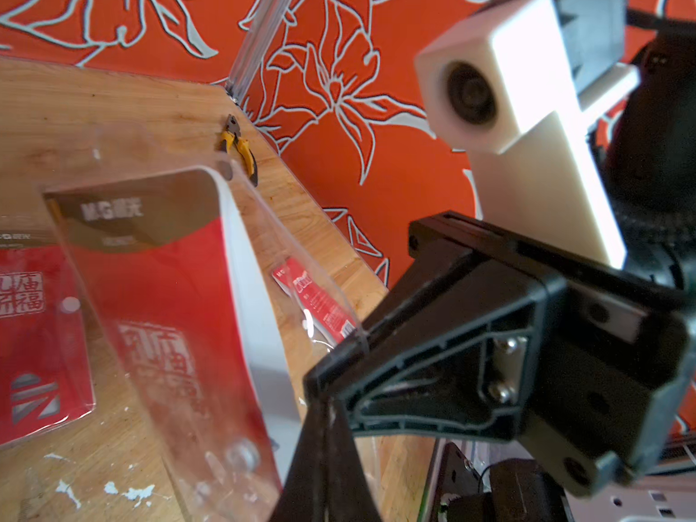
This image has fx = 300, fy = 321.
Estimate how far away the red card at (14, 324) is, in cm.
22.9
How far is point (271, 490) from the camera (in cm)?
11.4
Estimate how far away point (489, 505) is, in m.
0.34
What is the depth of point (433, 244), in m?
0.14
